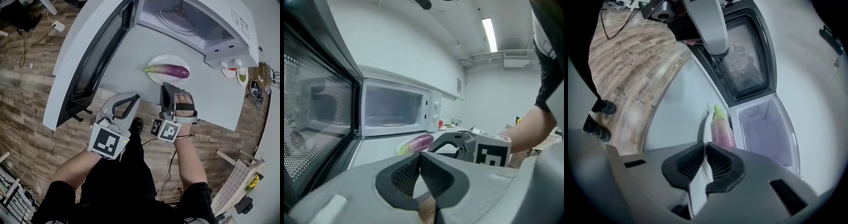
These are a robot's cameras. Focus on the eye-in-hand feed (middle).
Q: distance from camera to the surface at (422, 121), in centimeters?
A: 44.6 centimeters
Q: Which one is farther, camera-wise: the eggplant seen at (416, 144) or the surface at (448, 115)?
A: The surface at (448, 115)
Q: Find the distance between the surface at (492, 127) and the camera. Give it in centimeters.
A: 258.8 centimeters
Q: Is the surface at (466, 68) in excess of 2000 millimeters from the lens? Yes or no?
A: Yes
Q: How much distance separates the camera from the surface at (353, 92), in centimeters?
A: 18.1 centimeters
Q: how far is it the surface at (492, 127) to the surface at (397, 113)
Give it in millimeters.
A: 3692 millimeters
